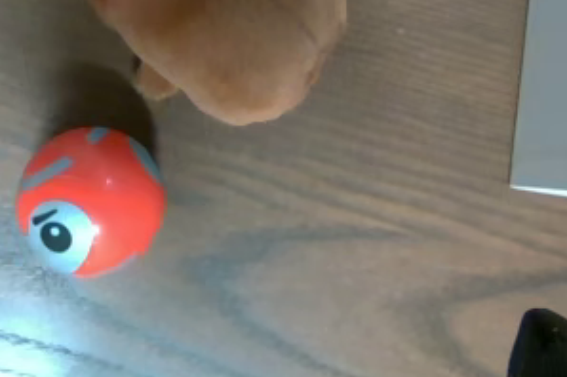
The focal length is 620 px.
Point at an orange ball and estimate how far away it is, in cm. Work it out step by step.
Position in the image: (94, 200)
Edges: (25, 233), (156, 167)
Size in the image = √((156 − 25)² + (233 − 167)²) = 147 px
Physical size ≈ 5.4 cm
Depth = focal length × physical size / size in the image = 620 × 5.4 / 147 = 22.8 cm
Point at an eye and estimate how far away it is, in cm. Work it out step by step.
Position in the image: (63, 229)
Edges: (29, 219), (90, 250)
Size in the image = √((90 − 29)² + (250 − 219)²) = 68 px
Physical size ≈ 2.5 cm
Depth = focal length × physical size / size in the image = 620 × 2.5 / 68 = 22.8 cm
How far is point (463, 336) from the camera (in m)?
0.308
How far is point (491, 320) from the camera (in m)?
0.311
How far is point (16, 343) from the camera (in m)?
0.271
